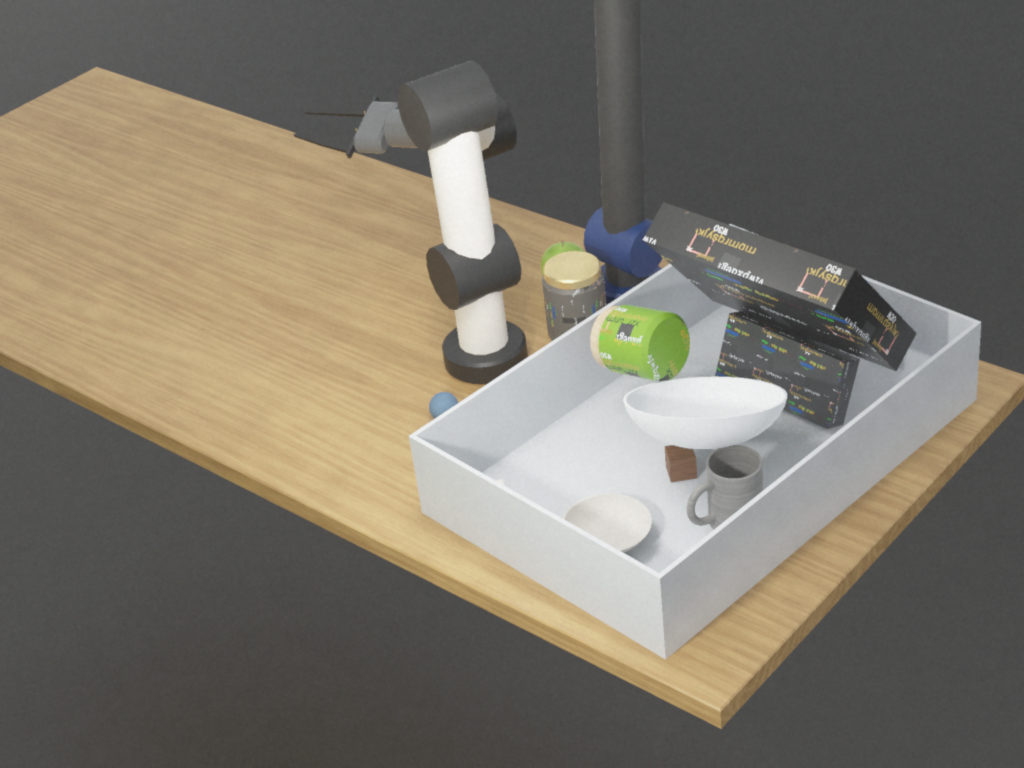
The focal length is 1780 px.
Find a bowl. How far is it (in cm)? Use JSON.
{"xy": [611, 519], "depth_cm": 214.3}
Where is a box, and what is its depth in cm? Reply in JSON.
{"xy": [790, 367], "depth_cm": 225.3}
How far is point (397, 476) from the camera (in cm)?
226.5
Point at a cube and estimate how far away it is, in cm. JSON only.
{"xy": [680, 463], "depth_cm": 217.8}
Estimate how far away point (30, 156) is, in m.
3.094
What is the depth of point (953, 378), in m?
2.204
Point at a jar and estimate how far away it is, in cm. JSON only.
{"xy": [640, 342], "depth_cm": 217.6}
